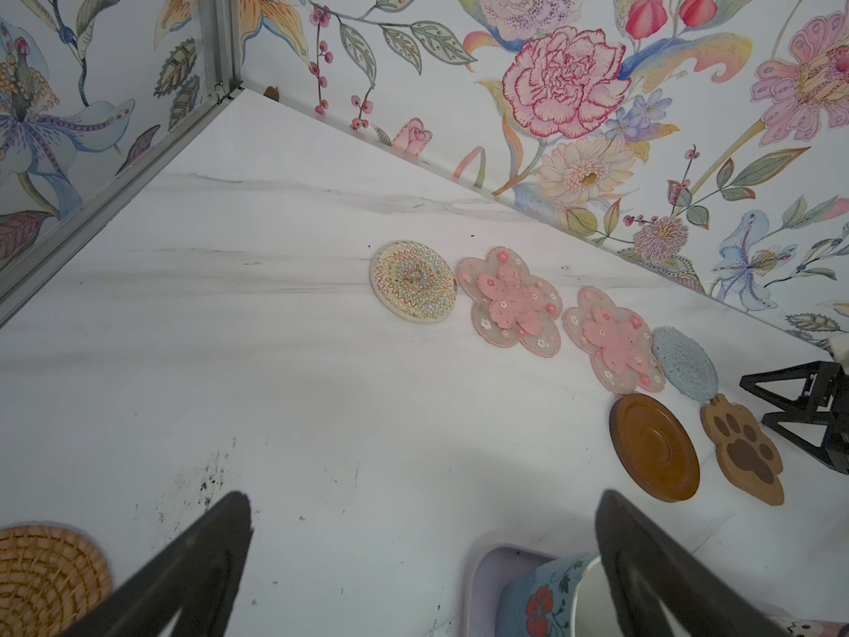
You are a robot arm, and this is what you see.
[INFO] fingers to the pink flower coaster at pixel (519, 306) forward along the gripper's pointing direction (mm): 339
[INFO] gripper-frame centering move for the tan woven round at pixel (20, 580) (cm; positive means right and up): (-22, -12)
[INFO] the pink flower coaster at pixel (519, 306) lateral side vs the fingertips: right
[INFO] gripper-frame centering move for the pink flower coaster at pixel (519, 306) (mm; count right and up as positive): (124, -109)
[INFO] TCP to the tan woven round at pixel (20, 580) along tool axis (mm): 53
